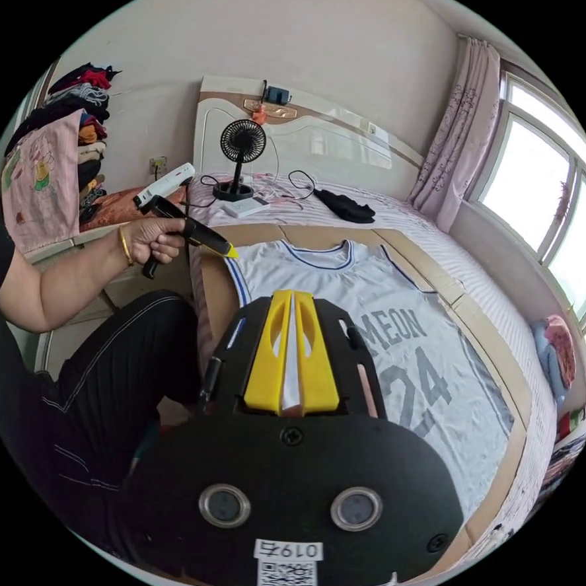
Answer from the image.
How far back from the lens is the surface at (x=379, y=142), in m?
Approx. 1.238 metres
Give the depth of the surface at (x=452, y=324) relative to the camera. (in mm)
Approx. 520 millimetres
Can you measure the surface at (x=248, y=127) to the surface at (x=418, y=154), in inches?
Approx. 79.5 inches
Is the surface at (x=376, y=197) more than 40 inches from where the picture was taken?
Yes
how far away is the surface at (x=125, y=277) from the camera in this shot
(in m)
Approx. 0.776 metres
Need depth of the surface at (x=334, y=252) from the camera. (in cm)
Approx. 61.9 centimetres
